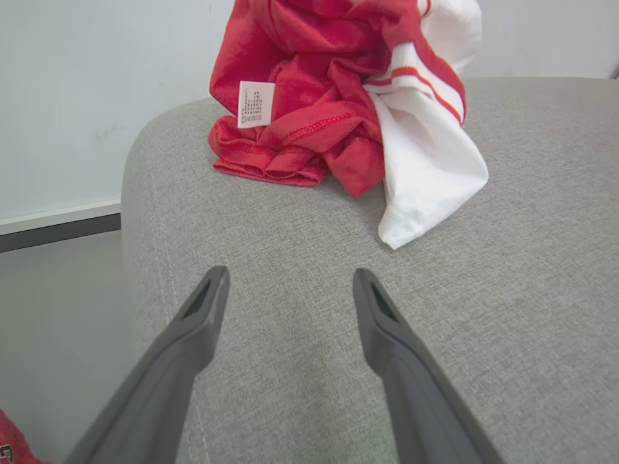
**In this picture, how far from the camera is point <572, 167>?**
About 23.6 centimetres.

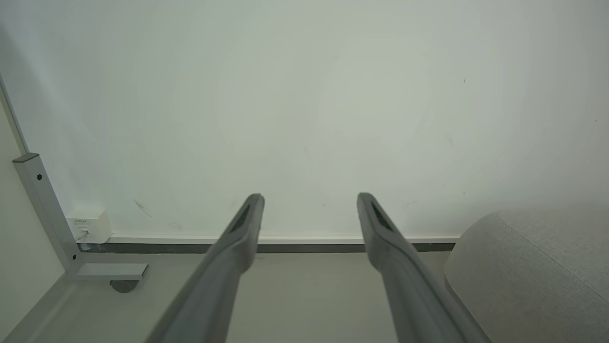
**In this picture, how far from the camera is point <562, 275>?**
About 38.5 centimetres.

